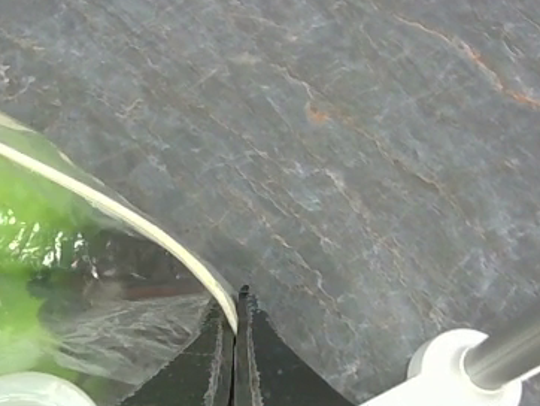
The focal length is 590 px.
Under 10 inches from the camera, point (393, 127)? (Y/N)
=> N
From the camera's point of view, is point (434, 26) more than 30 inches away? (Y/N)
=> N
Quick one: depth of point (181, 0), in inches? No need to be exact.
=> 20 inches or so.
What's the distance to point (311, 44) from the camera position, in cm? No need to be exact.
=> Point (311, 44) sits about 49 centimetres away.
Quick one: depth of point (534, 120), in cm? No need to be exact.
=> Point (534, 120) sits about 46 centimetres away.
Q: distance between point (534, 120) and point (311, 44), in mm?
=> Around 185 millimetres, point to point.
